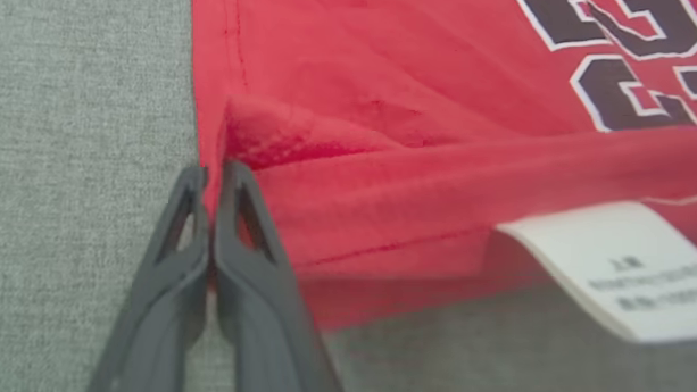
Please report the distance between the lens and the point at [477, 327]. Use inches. I'd say 6.6 inches.
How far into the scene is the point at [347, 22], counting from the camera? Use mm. Its depth is about 223 millimetres.
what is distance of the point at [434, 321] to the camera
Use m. It's about 0.164 metres away.
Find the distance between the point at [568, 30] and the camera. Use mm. 261 millimetres or so.
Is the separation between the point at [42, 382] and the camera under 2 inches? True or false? false
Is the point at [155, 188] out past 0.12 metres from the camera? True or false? true
